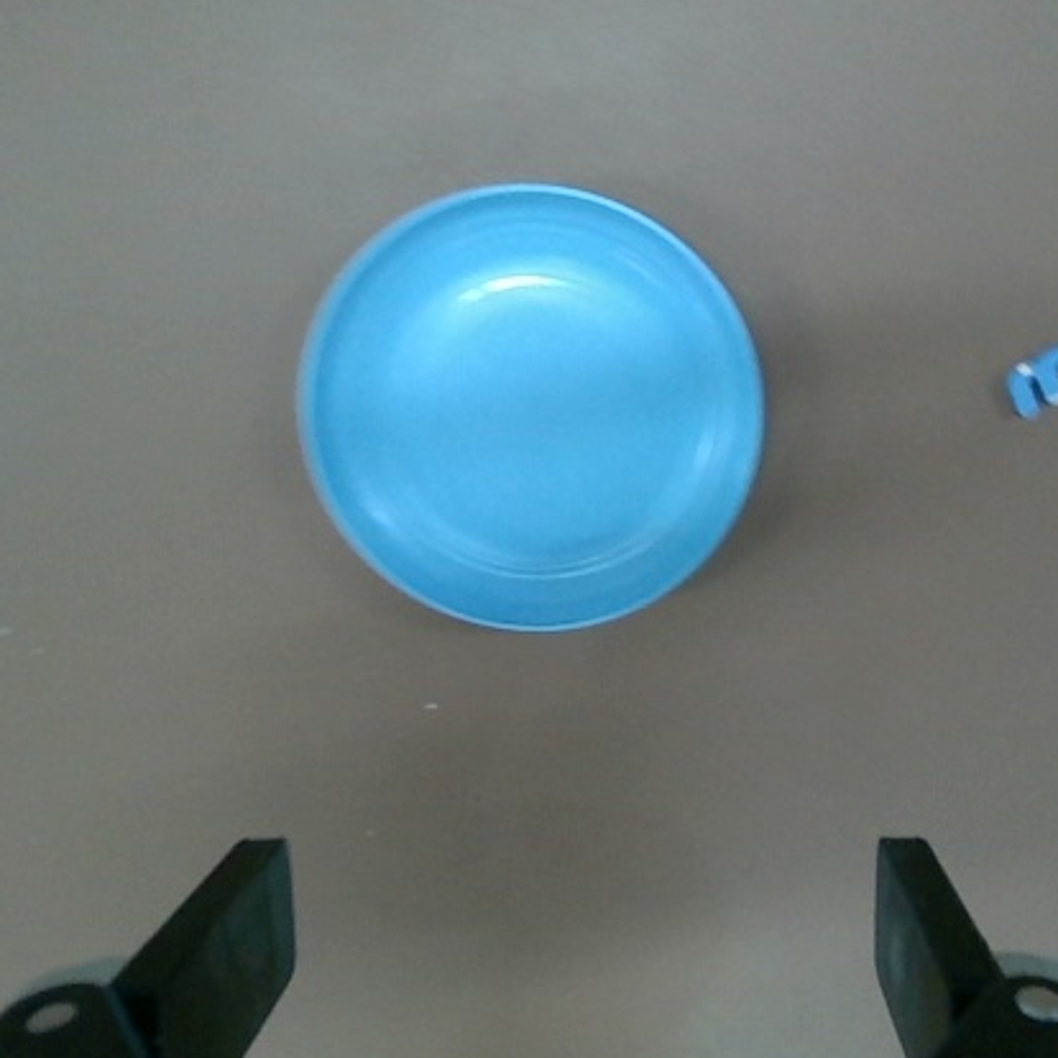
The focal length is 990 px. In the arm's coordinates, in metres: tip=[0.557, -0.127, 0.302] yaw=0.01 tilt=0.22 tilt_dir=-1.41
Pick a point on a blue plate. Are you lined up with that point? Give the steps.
Blue plate: pixel (532, 405)
Where the gripper would land: (602, 423)
Error right in the picture ≈ -0.031 m
Error up in the picture ≈ 0.009 m
Picture right, in the arm's axes = (cos(yaw), sin(yaw)) = (cos(0.01), sin(0.01)) = (1.000, 0.010)
Picture up, in the arm's axes = (-sin(yaw), cos(yaw)) = (-0.010, 1.000)
Move = error right × picture right + error up × picture up = -0.031 × (1.000, 0.010) + 0.009 × (-0.010, 1.000) = (-0.031, 0.009) m
New position = tip + move = (0.557, -0.127) + (-0.031, 0.009) = (0.526, -0.118) m
Length of the move = √((-0.031)² + 0.009²) = 0.032 m
Lined up (within 0.02 m)? 0.032 ≥ 0.02, so no
